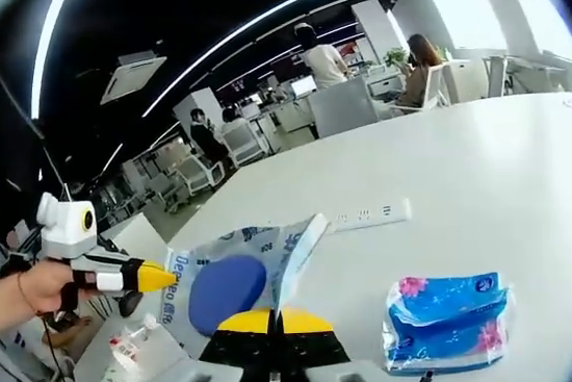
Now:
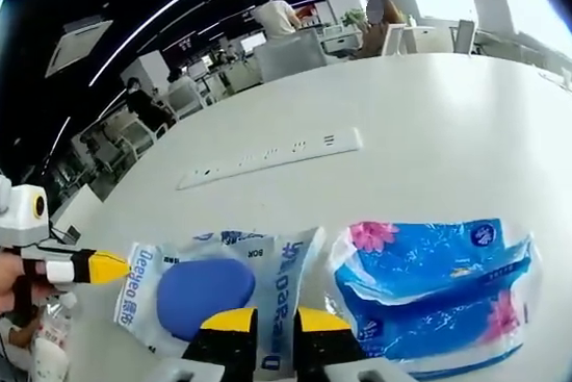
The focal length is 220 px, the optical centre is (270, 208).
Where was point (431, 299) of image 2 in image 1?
[442, 323]
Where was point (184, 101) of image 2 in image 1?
[240, 141]
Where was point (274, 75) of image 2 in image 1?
[327, 127]
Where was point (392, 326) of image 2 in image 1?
[418, 339]
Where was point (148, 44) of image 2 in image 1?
[200, 81]
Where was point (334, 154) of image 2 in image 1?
[390, 223]
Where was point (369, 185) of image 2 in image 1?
[413, 250]
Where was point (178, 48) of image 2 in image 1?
[231, 88]
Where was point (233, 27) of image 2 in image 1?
[283, 70]
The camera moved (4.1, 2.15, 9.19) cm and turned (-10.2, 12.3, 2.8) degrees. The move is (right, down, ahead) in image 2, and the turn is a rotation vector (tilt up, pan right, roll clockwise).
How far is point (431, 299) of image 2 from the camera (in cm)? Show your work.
Match in image 1: (442, 323)
Lens distortion: too large to triangulate
Depth ≈ 8.5 cm
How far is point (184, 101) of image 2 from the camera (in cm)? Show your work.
Match in image 1: (240, 141)
Lens distortion: too large to triangulate
Depth ≈ 246.7 cm
